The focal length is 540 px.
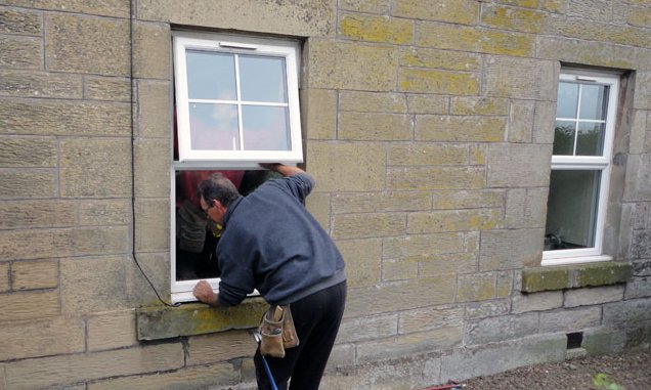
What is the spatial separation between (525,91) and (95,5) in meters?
3.18

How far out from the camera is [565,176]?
496 centimetres

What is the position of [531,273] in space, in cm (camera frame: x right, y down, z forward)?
(172, 66, 449)

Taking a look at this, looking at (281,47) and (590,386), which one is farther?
(590,386)

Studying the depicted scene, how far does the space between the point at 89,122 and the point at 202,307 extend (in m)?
1.29

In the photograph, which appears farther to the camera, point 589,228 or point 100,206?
point 589,228

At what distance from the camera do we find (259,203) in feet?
9.75

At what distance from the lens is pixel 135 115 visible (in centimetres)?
309

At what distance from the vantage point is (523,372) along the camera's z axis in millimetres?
4535

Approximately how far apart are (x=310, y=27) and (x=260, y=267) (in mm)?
1609

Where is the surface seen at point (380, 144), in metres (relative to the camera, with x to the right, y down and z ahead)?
(0.39, -0.36, 3.80)

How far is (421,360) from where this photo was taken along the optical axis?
416 cm

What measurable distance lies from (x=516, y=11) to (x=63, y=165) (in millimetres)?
3402

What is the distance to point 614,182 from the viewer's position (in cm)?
488

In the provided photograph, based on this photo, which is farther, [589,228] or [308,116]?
[589,228]

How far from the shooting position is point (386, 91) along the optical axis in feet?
12.4

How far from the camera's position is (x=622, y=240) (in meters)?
4.91

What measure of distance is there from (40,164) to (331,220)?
1.80 metres

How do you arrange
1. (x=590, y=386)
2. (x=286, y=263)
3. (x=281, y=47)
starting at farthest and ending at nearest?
(x=590, y=386), (x=281, y=47), (x=286, y=263)

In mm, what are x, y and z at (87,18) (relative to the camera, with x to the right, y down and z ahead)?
(-1297, -960, 2930)

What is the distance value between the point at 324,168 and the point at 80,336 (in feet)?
5.93

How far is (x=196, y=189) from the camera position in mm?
3584

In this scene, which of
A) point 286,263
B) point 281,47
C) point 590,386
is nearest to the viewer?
point 286,263
